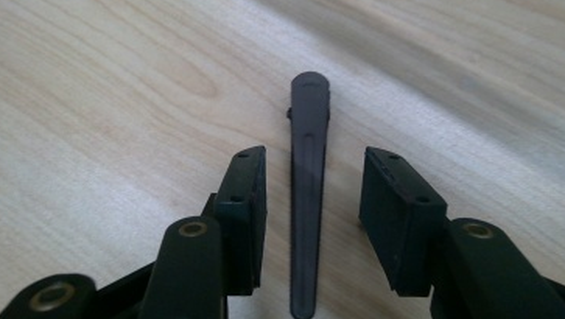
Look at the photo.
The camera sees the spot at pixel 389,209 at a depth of 0.077 m.
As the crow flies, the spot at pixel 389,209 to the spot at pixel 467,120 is 0.057 m.
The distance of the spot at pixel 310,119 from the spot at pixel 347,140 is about 0.022 m.
